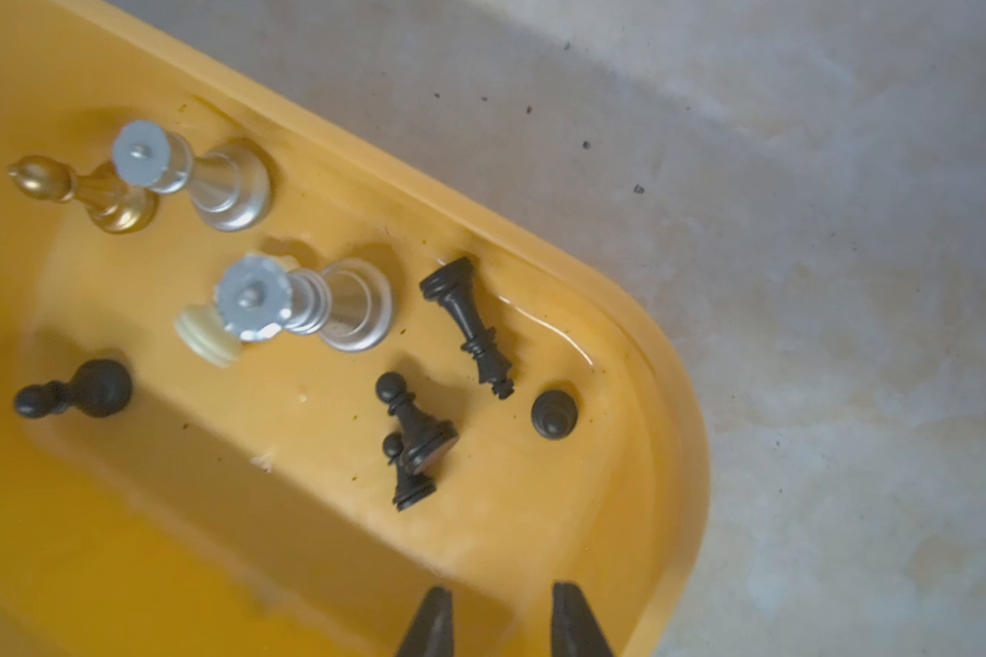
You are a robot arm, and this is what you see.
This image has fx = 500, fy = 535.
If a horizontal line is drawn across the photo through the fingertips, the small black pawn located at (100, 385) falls above it.
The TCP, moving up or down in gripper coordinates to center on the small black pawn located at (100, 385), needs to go 0.8 inches down.
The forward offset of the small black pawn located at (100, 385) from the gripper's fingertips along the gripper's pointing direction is 3.5 inches.
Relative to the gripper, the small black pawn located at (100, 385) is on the left.
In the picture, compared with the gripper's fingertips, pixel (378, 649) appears lower.
